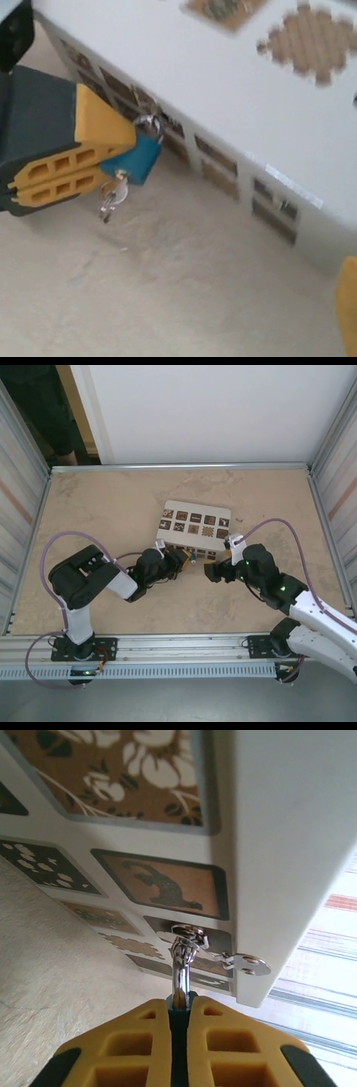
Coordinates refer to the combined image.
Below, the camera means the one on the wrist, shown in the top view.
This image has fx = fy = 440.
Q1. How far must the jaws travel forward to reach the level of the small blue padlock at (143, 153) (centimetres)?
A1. 12.3 cm

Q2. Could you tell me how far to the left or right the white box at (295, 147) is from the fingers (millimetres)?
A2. Right 65 mm

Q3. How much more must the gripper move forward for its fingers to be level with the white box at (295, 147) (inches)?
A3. 3.5 in

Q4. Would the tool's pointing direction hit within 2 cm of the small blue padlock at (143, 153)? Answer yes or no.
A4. No

